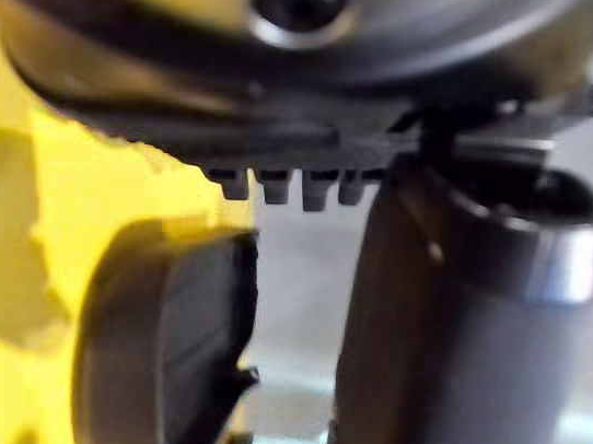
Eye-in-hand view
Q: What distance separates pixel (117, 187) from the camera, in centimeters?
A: 17.1 cm.
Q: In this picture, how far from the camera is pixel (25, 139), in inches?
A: Around 4.6 in.
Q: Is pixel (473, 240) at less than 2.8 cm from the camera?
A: no
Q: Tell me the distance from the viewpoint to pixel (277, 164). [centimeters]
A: 7.7 cm, roughly.
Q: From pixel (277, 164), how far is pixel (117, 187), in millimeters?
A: About 129 mm, straight-line.
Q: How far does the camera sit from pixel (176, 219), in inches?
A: It's roughly 9.8 in from the lens.
